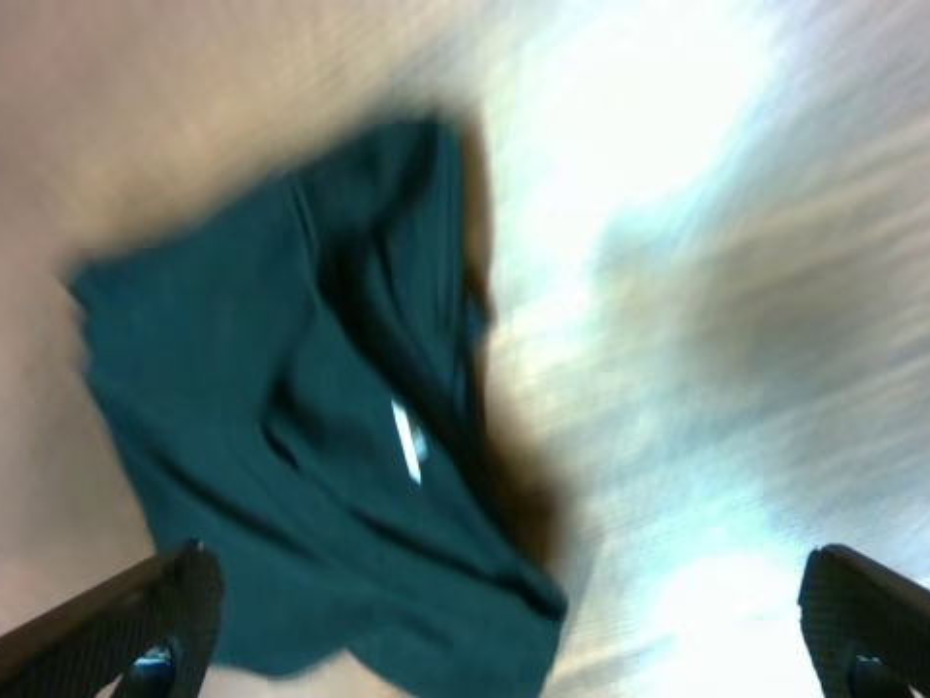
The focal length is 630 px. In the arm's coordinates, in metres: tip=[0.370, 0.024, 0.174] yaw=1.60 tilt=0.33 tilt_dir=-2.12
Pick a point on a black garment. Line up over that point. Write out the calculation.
Black garment: at (276, 328)
Spot straight below the gripper: (632, 327)
Error right in the image ≈ -0.158 m
Error up in the image ≈ -0.006 m
Image right, in the arm's axes = (cos(yaw), sin(yaw)) = (cos(1.60), sin(1.60)) = (-0.029, 1.000)
Image up, in the arm's axes = (-sin(yaw), cos(yaw)) = (-1.000, -0.029)
Move = error right × image right + error up × image up = -0.158 × (-0.029, 1.000) + (-0.006) × (-1.000, -0.029) = (0.011, -0.158) m
Goal = tip + move = (0.370, 0.024) + (0.011, -0.158) = (0.381, -0.134) m
Distance to move = √(0.011² + (-0.158)²) = 0.158 m
Lined up before moving (within 0.02 m)? 0.158 ≥ 0.02, so no
